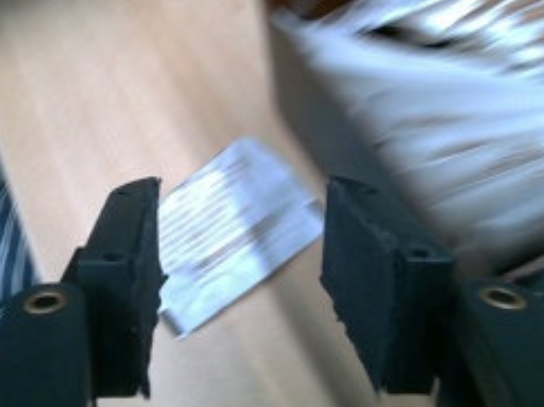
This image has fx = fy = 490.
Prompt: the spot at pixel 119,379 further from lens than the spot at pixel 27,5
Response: no

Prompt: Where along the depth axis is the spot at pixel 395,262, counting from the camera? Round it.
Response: 8 centimetres

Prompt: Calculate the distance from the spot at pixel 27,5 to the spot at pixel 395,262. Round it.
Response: 24 centimetres

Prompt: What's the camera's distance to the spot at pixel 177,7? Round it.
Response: 22 centimetres

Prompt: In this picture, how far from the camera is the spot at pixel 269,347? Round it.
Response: 16 centimetres

